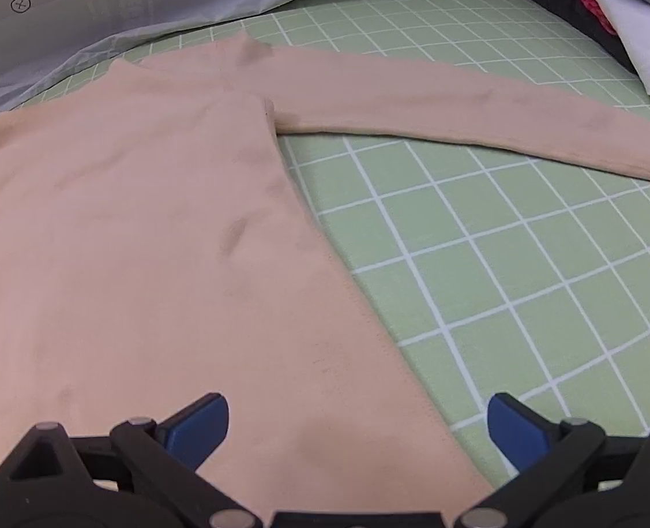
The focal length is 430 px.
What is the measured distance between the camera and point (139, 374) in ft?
0.647

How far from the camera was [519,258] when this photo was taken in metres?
0.220

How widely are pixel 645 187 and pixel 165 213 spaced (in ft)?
1.099

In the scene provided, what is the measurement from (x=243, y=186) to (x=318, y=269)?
82mm

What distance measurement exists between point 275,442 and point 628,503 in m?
0.150

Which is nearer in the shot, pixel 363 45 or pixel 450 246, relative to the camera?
pixel 450 246

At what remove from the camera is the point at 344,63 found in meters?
0.357

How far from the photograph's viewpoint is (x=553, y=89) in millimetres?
317

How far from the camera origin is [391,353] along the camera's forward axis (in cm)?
19.4

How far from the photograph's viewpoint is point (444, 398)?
18.1 cm

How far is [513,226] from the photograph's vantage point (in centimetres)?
23.4

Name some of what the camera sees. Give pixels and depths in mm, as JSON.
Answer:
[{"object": "green gridded worktop", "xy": [583, 295], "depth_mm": 202}]

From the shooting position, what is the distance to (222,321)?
21.2 cm

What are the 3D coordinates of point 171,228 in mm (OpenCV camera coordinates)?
(-95, -23, 254)

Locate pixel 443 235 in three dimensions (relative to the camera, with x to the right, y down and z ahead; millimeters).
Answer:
(66, -17, 234)

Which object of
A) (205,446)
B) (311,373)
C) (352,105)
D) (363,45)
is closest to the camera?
(205,446)

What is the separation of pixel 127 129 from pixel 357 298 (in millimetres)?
263

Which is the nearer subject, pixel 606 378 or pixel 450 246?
pixel 606 378
